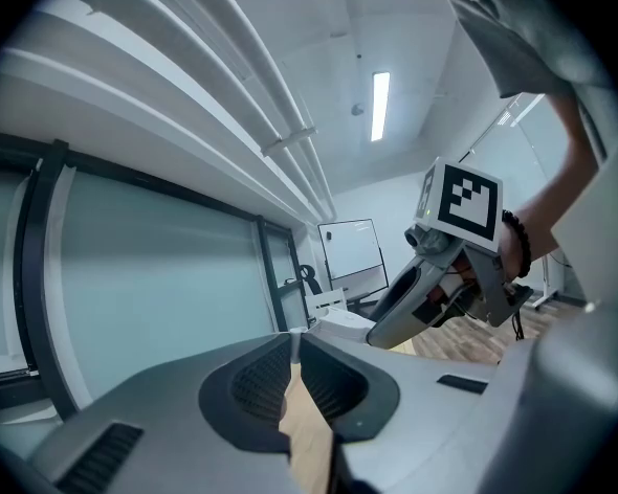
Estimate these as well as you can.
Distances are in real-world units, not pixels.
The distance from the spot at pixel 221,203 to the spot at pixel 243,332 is 108.7 centimeters.
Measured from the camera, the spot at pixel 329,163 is 326.6 centimeters away.
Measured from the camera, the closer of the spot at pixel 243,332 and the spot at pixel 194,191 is the spot at pixel 194,191.
